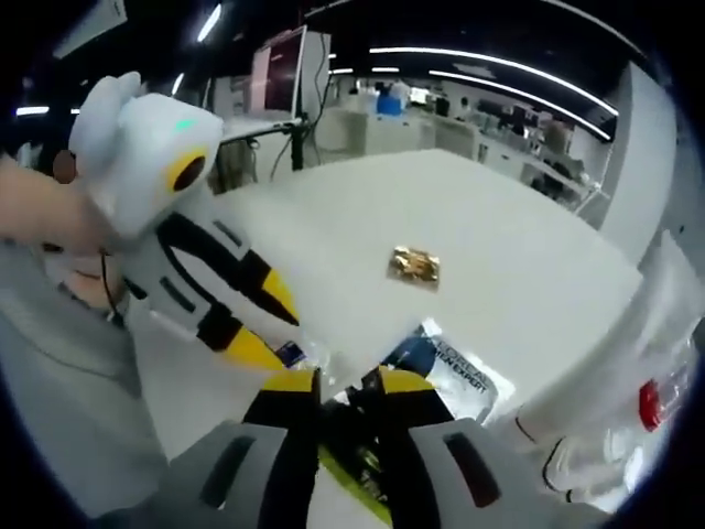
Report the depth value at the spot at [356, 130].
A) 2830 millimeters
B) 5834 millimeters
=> A)
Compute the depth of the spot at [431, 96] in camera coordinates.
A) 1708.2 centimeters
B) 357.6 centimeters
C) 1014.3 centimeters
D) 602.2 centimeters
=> B)
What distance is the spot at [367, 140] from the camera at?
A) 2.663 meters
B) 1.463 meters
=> A)
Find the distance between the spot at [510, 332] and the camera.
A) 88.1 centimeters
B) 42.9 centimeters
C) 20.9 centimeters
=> C)
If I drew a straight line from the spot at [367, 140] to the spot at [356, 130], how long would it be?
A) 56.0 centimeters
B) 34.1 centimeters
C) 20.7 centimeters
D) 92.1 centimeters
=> B)
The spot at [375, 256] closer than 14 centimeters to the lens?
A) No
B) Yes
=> A)
